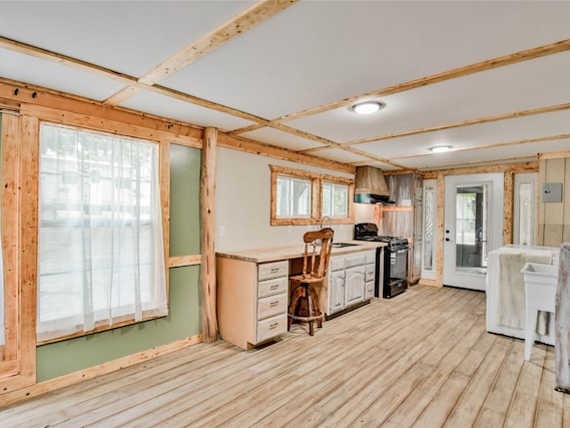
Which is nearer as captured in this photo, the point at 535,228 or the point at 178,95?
the point at 178,95

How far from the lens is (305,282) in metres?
3.64

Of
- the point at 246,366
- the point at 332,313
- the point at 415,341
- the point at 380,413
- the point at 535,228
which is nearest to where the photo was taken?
the point at 380,413

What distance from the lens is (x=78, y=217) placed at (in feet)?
8.38

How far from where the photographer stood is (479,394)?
97.3 inches

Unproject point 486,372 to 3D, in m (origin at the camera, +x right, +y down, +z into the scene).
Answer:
(1.81, 1.42, 2.83)

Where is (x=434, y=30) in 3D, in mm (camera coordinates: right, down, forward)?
(767, -943, 1619)

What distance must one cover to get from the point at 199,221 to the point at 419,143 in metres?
2.93

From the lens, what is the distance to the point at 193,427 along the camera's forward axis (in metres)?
2.05

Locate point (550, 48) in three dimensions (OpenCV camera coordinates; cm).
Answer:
(148, -92, 176)

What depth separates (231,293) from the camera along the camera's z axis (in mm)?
3407

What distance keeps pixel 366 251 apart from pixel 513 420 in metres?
2.84

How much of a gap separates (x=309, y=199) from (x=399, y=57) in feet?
10.4

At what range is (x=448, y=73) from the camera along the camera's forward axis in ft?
6.85

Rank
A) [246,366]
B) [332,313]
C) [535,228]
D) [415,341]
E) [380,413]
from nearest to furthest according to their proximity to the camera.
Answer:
[380,413] < [246,366] < [415,341] < [332,313] < [535,228]

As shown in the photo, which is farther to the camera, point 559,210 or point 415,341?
point 559,210

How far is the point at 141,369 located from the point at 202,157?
7.10 ft

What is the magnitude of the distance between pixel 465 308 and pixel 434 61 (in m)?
4.13

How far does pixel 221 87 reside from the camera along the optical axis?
7.91ft

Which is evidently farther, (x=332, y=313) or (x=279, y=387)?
(x=332, y=313)

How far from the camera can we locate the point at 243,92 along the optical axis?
2.50 m

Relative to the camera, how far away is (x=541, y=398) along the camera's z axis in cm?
243

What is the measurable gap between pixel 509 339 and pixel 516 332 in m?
0.13
